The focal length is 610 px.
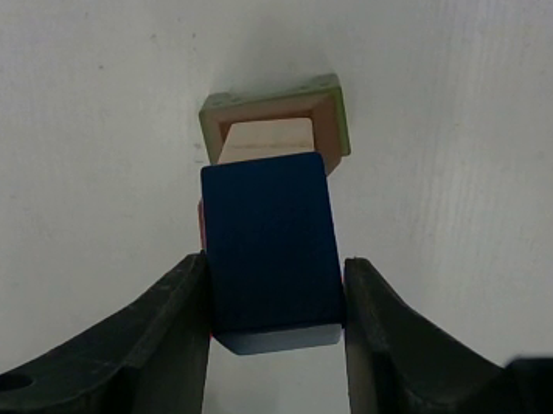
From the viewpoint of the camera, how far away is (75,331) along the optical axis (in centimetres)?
33.2

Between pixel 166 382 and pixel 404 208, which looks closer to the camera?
pixel 166 382

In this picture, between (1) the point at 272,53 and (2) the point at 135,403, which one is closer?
(2) the point at 135,403

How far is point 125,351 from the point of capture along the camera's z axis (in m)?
0.090

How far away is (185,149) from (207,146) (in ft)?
0.105

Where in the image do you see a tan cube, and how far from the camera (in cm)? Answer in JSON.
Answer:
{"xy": [271, 141], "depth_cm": 20.5}

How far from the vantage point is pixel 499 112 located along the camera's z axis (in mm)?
279

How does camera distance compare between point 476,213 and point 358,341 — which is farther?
point 476,213

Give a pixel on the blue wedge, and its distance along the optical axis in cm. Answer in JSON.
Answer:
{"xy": [271, 238], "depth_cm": 14.1}

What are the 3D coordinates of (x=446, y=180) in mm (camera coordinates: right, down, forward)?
(83, -13, 292)

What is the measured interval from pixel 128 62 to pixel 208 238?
6.19 inches

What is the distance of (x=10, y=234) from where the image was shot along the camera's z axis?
310 millimetres

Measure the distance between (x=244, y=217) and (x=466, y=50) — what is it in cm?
17.2

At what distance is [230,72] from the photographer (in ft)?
0.902

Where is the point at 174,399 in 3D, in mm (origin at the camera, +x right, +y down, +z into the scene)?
(-18, 33, 106)

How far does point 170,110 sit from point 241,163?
0.474 feet

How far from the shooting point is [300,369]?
33.9 cm

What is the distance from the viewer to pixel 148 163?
293mm

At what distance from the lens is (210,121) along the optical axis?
24.9cm
